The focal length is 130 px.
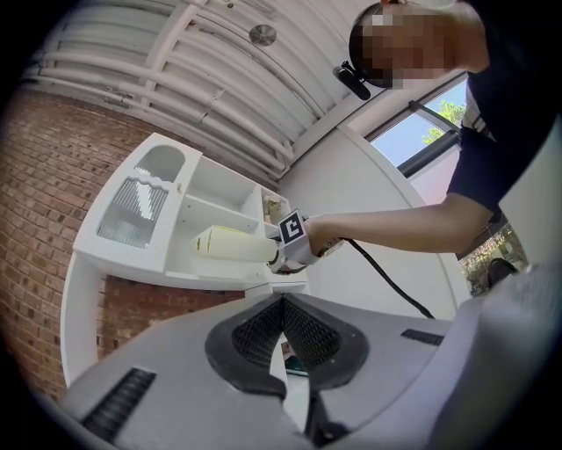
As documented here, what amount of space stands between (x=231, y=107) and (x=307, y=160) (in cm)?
114.8

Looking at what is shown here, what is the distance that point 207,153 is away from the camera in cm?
120.3

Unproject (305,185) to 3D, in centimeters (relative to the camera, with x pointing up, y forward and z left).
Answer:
(45.9, 153.1, -26.7)

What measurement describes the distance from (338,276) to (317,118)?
1.914m

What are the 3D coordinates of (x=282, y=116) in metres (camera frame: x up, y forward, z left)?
(1.361, 1.401, 0.005)

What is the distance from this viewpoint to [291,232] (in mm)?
237

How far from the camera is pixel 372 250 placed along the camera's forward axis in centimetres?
83.6

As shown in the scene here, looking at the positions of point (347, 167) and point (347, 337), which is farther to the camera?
point (347, 167)

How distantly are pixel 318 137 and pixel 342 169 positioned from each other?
2.066ft

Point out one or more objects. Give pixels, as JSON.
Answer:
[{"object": "ribbed frosted panel", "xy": [132, 211]}, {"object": "board", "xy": [231, 243]}]

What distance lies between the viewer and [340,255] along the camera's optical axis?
1.002 meters

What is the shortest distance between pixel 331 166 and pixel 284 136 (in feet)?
2.740

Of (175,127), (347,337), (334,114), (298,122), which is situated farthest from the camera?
(298,122)

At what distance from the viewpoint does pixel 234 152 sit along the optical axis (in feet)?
4.335

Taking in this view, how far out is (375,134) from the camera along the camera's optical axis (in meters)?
1.344

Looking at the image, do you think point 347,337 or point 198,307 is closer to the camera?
point 347,337

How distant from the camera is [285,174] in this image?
1888 mm

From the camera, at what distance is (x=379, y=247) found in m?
0.807
